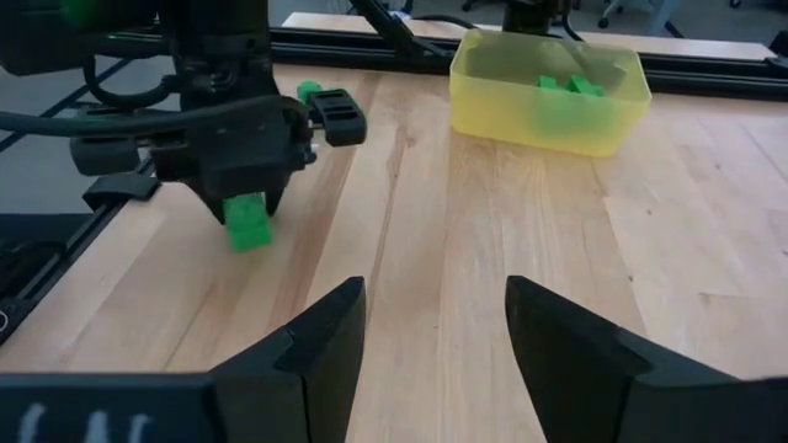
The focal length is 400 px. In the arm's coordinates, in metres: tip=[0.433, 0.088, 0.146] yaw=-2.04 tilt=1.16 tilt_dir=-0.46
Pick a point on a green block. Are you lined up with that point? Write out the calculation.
Green block: at (248, 227)
Where the gripper would land, going straight down: below the picture
Gap right in the picture ≈ -0.126 m
Gap up in the picture ≈ 0.148 m
Picture right, in the arm's axes = (cos(yaw), sin(yaw)) = (cos(-2.04), sin(-2.04)) = (-0.452, -0.892)
Picture up, in the arm's axes = (-sin(yaw), cos(yaw)) = (0.892, -0.452)
Move = gap right × picture right + gap up × picture up = -0.126 × (-0.452, -0.892) + 0.148 × (0.892, -0.452) = (0.189, 0.045) m
Target = tip + move = (0.433, 0.088) + (0.189, 0.045) = (0.622, 0.133) m
Length of the move = √(0.189² + 0.045²) = 0.194 m
Lined up (within 0.02 m)? 0.194 ≥ 0.02, so no
